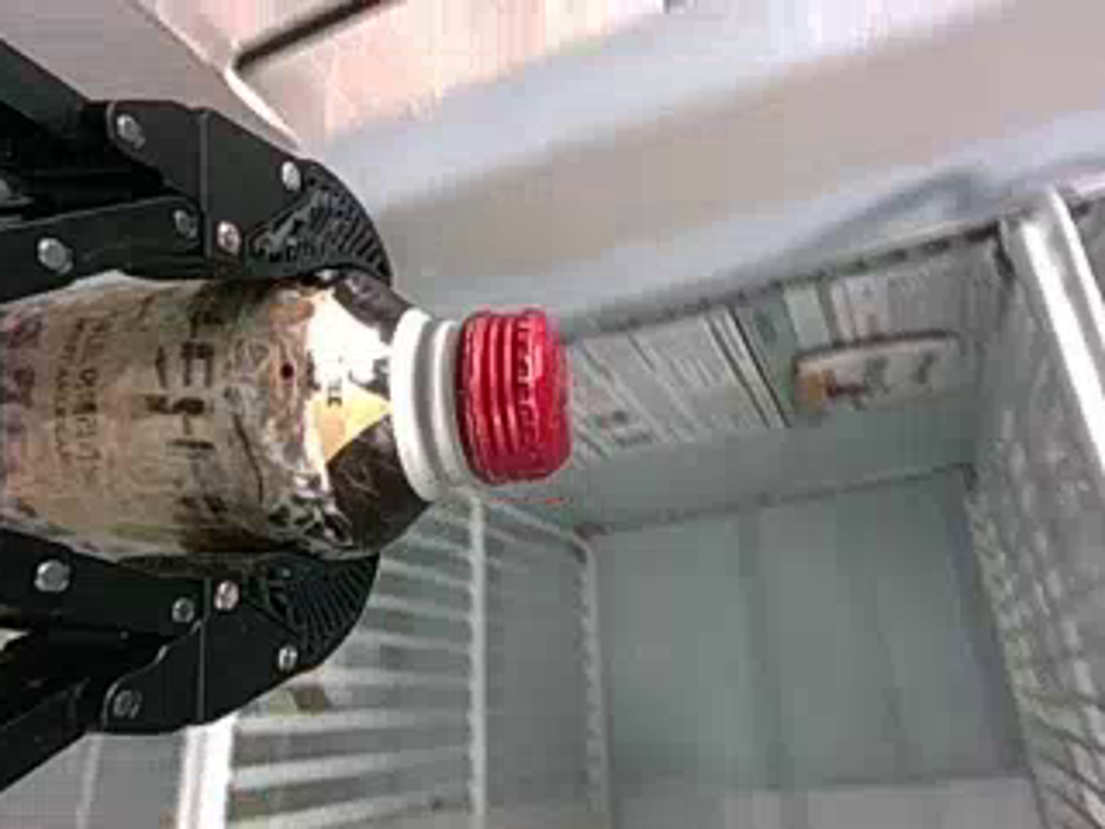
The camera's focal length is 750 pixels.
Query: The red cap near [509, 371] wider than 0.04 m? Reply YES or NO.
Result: NO
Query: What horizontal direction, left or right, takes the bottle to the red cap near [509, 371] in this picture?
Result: right
